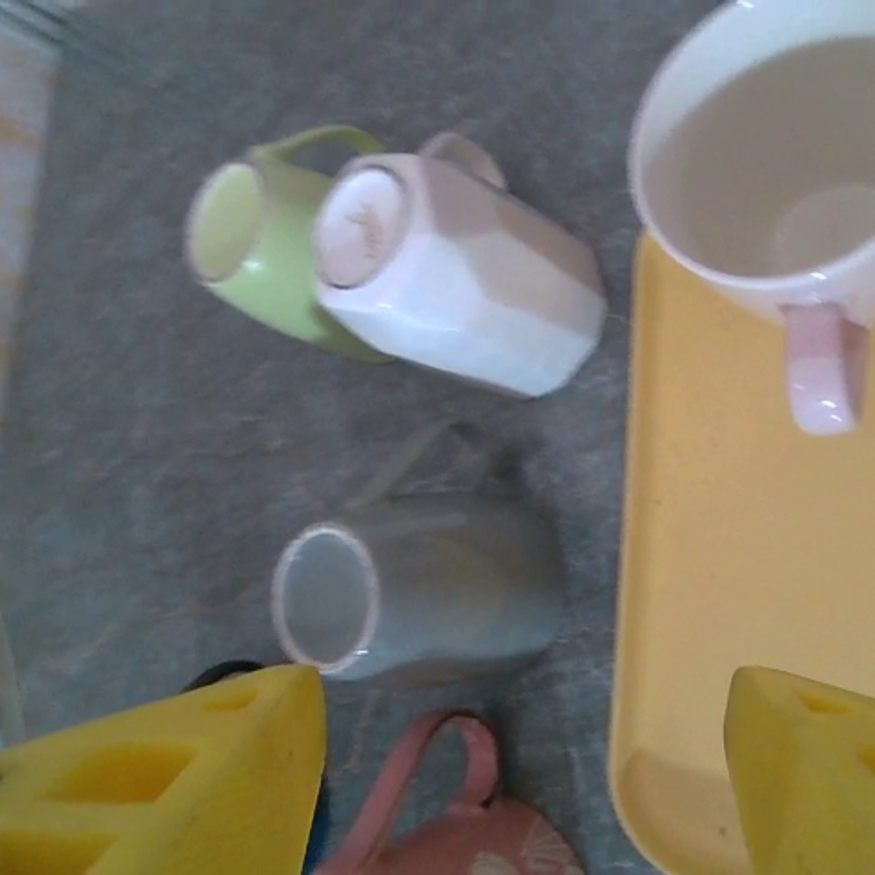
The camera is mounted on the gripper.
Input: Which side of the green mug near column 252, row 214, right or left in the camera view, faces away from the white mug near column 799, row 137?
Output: left
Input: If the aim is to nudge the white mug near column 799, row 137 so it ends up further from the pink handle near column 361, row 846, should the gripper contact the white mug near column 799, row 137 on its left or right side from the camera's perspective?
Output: left
